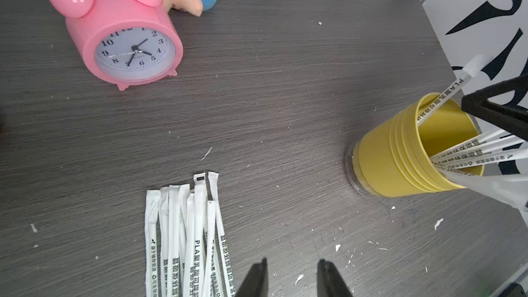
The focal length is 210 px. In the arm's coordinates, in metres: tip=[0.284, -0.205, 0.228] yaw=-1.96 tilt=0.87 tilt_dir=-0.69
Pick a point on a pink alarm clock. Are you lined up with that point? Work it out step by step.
Pink alarm clock: pixel (120, 27)
Where the gripper would land if it went straight down: (235, 250)
Gap right in the picture ~ -0.145 m
Gap up in the picture ~ 0.203 m
Picture right, in the arm's axes = (cos(yaw), sin(yaw)) = (cos(-1.96), sin(-1.96)) = (-0.379, -0.925)
Picture up, in the arm's axes = (-sin(yaw), cos(yaw)) = (0.925, -0.379)
Move = gap right * picture right + gap up * picture up = -0.145 * (-0.379, -0.925) + 0.203 * (0.925, -0.379) = (0.243, 0.057) m
Target = tip + move = (0.284, -0.205) + (0.243, 0.057) = (0.527, -0.148) m
Distance to move = sqrt(0.243**2 + 0.057**2) = 0.250 m
Lined up (within 0.02 m)? 0.250 >= 0.02, so no
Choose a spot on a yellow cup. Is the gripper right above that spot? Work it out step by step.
Yellow cup: pixel (389, 167)
Where the gripper would land if it went straight down: (235, 250)
Gap right in the picture ~ 0.179 m
Gap up in the picture ~ 0.097 m
Picture right, in the arm's axes = (cos(yaw), sin(yaw)) = (cos(-1.96), sin(-1.96)) = (-0.379, -0.925)
Picture up, in the arm's axes = (-sin(yaw), cos(yaw)) = (0.925, -0.379)
Move = gap right * picture right + gap up * picture up = 0.179 * (-0.379, -0.925) + 0.097 * (0.925, -0.379) = (0.022, -0.202) m
Target = tip + move = (0.284, -0.205) + (0.022, -0.202) = (0.306, -0.407) m
Distance to move = sqrt(0.022**2 + (-0.202)**2) = 0.203 m
Lined up (within 0.02 m)? 0.203 >= 0.02, so no
